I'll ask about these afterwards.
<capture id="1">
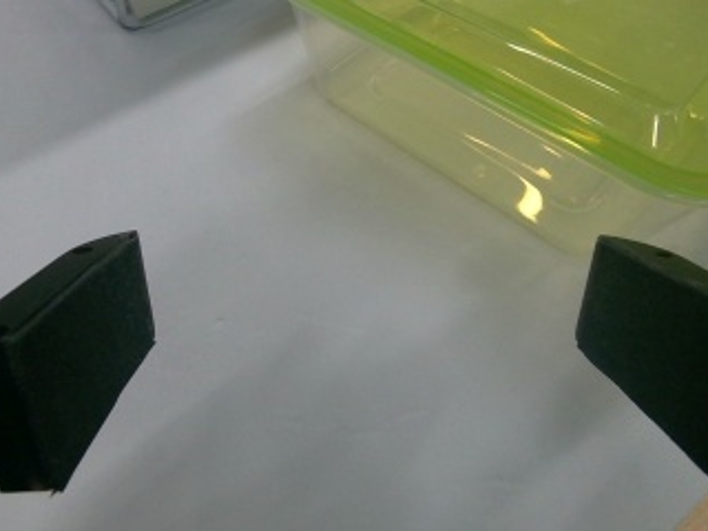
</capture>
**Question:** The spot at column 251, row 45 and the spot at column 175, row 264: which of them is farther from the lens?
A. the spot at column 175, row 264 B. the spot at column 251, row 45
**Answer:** B. the spot at column 251, row 45

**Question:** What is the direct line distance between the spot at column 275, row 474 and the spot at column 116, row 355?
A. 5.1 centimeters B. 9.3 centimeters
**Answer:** A. 5.1 centimeters

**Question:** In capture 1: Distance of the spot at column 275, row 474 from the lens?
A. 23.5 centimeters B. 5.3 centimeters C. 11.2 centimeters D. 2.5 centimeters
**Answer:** C. 11.2 centimeters

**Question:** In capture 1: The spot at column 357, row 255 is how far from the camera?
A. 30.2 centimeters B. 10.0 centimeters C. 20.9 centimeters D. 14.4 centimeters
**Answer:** D. 14.4 centimeters

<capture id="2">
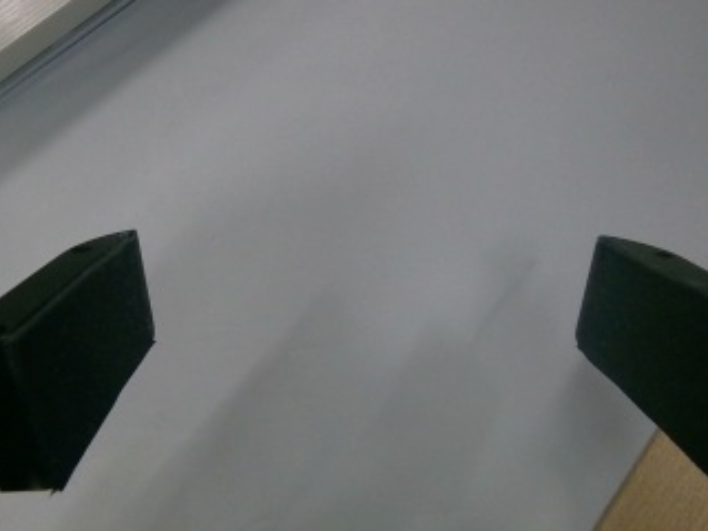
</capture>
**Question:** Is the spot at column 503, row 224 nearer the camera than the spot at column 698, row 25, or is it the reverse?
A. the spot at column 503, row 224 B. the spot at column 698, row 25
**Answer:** A. the spot at column 503, row 224

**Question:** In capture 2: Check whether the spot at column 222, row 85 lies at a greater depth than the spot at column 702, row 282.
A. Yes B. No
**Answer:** A. Yes

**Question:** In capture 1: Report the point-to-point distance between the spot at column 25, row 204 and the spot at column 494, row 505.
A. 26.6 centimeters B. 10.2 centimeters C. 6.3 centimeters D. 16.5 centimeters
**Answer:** D. 16.5 centimeters

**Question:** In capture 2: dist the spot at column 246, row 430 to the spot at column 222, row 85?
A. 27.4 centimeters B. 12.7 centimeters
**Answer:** B. 12.7 centimeters

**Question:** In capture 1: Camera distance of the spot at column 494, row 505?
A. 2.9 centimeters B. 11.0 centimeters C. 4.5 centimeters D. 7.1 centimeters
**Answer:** B. 11.0 centimeters

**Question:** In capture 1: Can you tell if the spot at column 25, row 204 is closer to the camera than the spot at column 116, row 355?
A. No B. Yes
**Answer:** A. No

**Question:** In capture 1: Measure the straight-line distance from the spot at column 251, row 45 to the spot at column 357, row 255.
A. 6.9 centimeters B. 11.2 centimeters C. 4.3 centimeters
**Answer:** B. 11.2 centimeters

